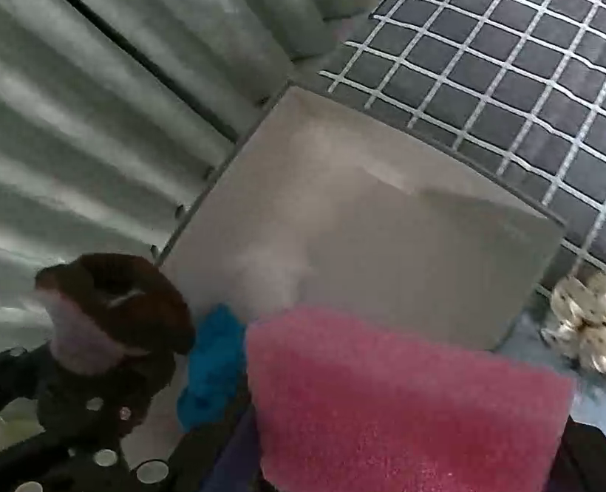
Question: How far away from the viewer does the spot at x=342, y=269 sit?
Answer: 0.34 m

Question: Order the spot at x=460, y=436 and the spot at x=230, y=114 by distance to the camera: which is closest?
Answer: The spot at x=460, y=436

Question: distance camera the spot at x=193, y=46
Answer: 0.81 m

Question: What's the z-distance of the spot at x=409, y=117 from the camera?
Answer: 0.36 m

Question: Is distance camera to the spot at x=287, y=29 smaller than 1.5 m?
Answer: Yep

